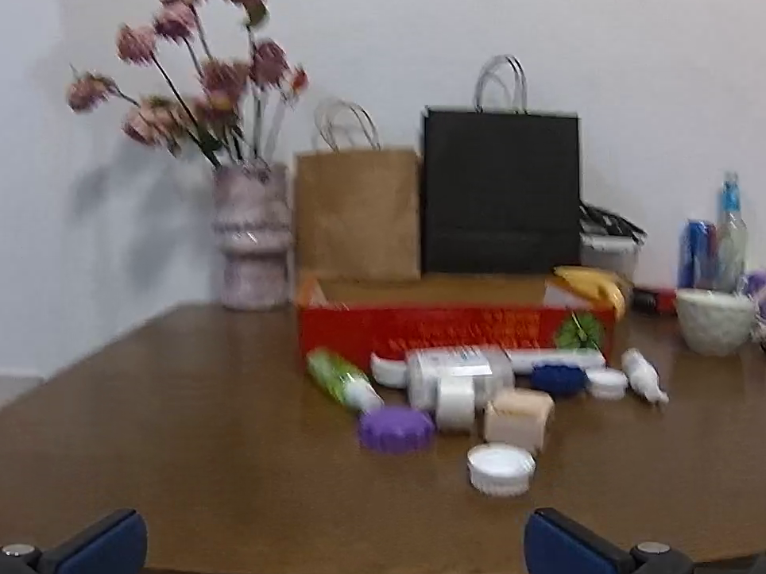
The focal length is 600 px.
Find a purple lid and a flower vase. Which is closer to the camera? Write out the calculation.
Purple lid: at (396, 430), depth: about 40.7 cm
Flower vase: at (253, 252), depth: about 91.8 cm
Depths: 40.7 < 91.8
Closer to the camera: purple lid
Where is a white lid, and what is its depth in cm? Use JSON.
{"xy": [501, 470], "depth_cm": 34.1}
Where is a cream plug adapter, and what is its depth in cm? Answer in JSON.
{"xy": [517, 418], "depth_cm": 39.8}
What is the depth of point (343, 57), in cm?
92.7
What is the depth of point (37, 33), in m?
0.943
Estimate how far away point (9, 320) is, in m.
1.114
